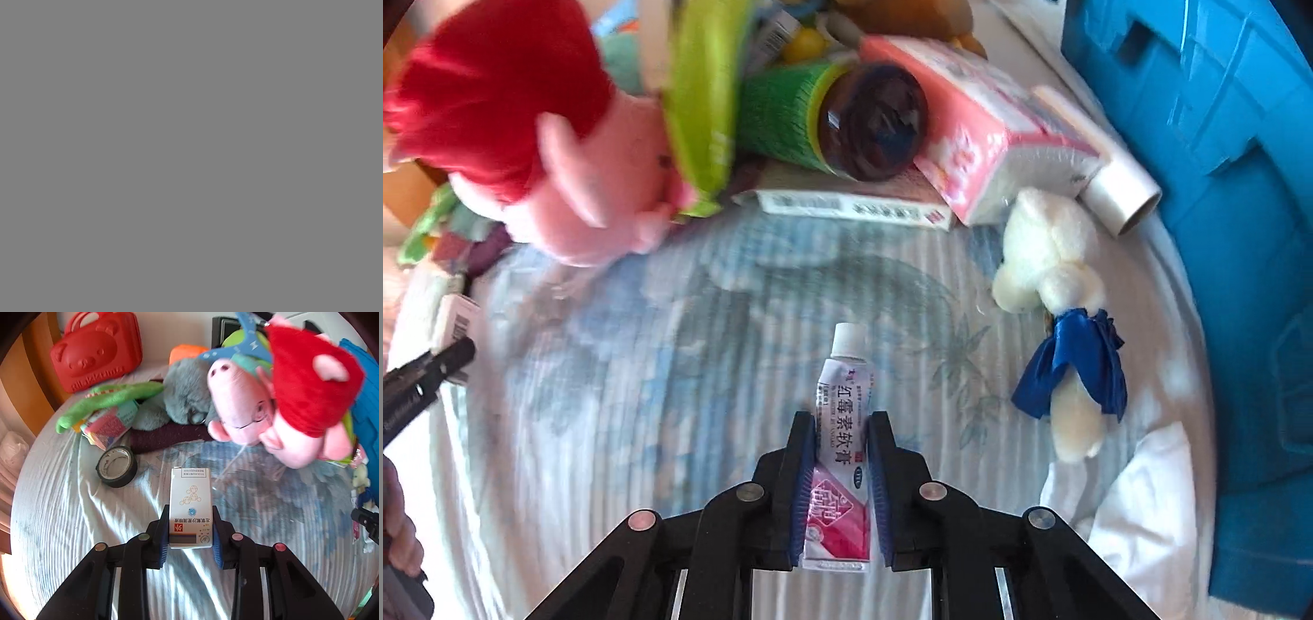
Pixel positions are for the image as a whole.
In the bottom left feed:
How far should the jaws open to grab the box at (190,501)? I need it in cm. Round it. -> About 3 centimetres.
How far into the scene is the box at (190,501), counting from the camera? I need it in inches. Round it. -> Estimated at 4 inches.
